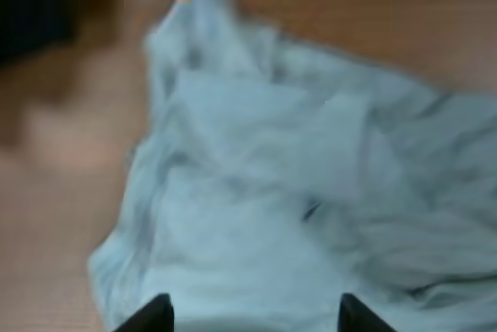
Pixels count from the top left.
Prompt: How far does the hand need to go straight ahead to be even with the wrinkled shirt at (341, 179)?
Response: 16.7 cm.

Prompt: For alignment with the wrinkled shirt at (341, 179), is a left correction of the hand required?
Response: No.

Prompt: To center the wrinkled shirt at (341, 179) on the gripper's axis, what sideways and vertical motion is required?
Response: 6.4 cm to the right; 3.5 cm down.

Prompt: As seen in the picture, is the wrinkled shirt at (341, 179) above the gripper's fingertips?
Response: Yes.

